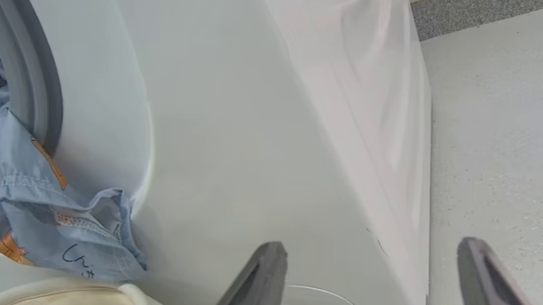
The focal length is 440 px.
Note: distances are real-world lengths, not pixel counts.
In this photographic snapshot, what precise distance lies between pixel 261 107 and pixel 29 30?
0.469 feet

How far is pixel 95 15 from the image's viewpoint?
0.859 feet

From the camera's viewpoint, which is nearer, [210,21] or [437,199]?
[210,21]

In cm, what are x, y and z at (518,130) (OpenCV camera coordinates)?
(35.7, -3.5, 58.7)

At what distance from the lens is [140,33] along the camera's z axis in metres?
0.248

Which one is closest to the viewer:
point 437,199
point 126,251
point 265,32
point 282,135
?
point 265,32

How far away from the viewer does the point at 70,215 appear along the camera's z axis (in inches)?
13.57

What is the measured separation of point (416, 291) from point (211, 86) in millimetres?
281

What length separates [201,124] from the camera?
28.0 centimetres

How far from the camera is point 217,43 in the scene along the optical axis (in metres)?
0.239

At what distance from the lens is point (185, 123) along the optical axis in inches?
11.17

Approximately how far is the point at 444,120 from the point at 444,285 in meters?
0.309

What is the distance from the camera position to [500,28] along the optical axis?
800mm

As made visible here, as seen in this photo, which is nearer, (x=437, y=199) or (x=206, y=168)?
(x=206, y=168)

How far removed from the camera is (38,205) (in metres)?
0.338

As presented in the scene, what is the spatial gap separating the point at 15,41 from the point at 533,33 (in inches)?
30.79

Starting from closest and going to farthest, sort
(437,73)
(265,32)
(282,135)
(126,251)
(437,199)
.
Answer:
(265,32)
(282,135)
(126,251)
(437,199)
(437,73)

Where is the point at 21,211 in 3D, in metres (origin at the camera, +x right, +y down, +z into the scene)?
(-0.178, 0.044, 0.356)

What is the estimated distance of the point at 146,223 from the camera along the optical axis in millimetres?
373

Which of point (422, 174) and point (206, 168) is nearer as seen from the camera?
point (206, 168)

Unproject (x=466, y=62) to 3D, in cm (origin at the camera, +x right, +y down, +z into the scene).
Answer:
(35.4, -16.9, 76.8)

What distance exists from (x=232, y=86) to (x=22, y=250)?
251 millimetres

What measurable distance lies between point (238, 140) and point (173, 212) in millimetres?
104
